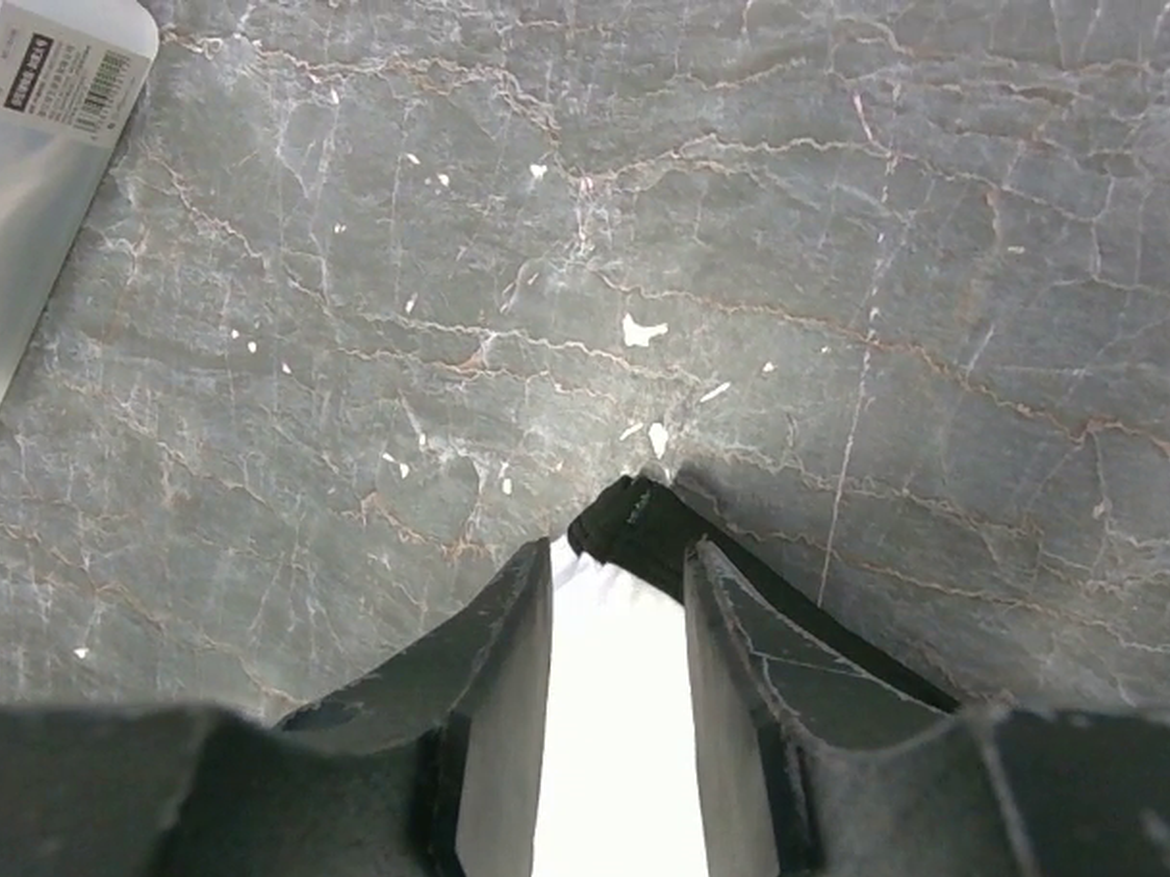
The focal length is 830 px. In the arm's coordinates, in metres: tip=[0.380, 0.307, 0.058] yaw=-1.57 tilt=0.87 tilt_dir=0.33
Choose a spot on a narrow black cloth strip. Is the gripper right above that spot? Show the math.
Narrow black cloth strip: pixel (643, 526)
Where the gripper would land: (690, 522)
Offset right in the picture ≈ -0.011 m
Offset up in the picture ≈ -0.001 m
Picture right, in the arm's axes = (cos(yaw), sin(yaw)) = (cos(-1.57), sin(-1.57)) = (0.001, -1.000)
Picture up, in the arm's axes = (-sin(yaw), cos(yaw)) = (1.000, 0.001)
Move = offset right * picture right + offset up * picture up = -0.011 * (0.001, -1.000) + (-0.001) * (1.000, 0.001) = (-0.001, 0.011) m
Goal = tip + move = (0.380, 0.307) + (-0.001, 0.011) = (0.379, 0.318) m
Length of the move = sqrt((-0.001)^2 + 0.011^2) = 0.011 m
Lined up (within 0.02 m)? 0.011 < 0.02, so yes
